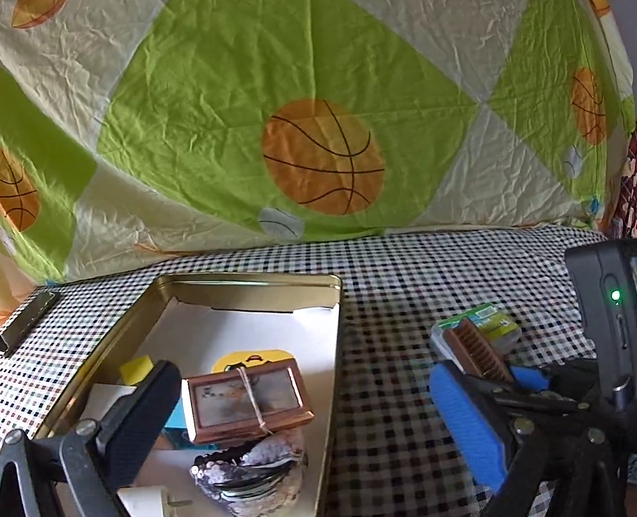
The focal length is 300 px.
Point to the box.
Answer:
(485, 324)

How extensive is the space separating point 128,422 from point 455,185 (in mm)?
453

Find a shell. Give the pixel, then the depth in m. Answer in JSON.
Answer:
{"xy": [254, 481], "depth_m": 0.120}

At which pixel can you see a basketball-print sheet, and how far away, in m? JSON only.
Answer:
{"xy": [313, 113], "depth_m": 0.332}

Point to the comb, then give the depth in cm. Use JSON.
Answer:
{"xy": [477, 351], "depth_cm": 19.5}

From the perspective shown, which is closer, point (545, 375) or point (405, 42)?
point (545, 375)

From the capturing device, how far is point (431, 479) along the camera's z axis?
0.466ft

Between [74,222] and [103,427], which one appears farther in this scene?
[74,222]

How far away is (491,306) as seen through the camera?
0.827ft

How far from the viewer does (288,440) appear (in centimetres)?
14.7

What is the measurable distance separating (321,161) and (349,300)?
0.174 meters

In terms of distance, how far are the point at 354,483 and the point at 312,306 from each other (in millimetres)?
165

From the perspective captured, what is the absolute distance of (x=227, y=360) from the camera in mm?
203

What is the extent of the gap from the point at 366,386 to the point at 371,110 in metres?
0.310

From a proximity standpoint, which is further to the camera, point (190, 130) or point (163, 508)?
point (190, 130)

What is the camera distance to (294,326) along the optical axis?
279mm

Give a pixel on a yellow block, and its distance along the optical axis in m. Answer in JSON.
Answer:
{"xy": [136, 369], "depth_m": 0.198}

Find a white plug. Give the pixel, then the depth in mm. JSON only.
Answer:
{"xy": [156, 515], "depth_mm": 100}

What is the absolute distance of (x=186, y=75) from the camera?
0.284m

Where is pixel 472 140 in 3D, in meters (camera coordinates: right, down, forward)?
(0.223, -0.172, 0.371)

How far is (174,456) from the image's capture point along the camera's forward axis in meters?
0.156

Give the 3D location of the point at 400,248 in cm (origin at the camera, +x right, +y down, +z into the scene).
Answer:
(11.8, -1.5, 42.1)

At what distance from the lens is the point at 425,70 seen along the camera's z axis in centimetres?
31.9
